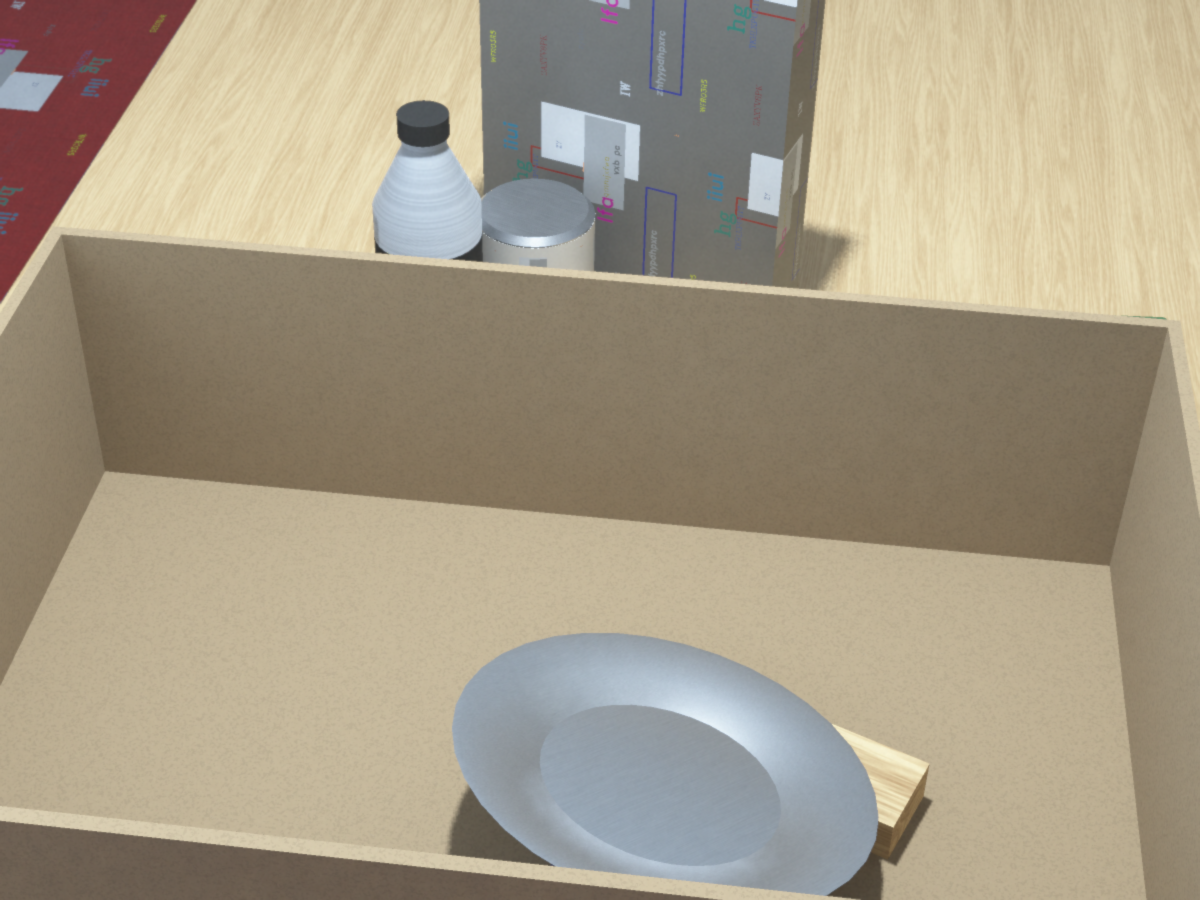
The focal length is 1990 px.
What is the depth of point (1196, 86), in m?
1.56
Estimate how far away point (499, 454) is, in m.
1.13
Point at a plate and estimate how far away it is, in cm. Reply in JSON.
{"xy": [663, 765], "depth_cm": 95.2}
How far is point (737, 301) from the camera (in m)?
1.04
